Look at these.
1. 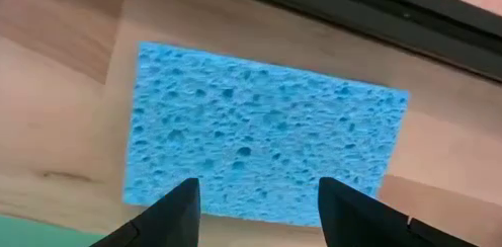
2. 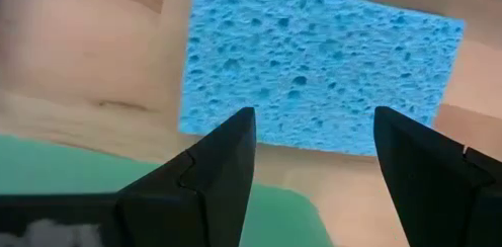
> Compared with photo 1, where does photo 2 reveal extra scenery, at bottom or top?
bottom
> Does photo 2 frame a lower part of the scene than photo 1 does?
yes
